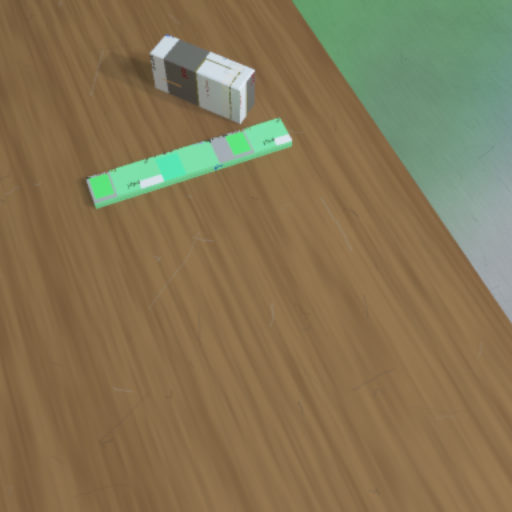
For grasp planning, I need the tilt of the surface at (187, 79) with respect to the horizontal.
90 degrees.
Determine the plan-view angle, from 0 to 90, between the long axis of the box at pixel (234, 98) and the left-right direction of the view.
29 degrees.
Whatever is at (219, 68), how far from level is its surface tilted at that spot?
0 degrees.
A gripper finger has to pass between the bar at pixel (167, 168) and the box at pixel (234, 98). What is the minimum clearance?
8 mm.
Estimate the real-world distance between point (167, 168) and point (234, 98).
56 mm.
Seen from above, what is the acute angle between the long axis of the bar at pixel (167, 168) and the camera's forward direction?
67 degrees.
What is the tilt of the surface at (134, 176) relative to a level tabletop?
0 degrees.
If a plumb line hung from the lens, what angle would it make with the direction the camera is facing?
29 degrees.
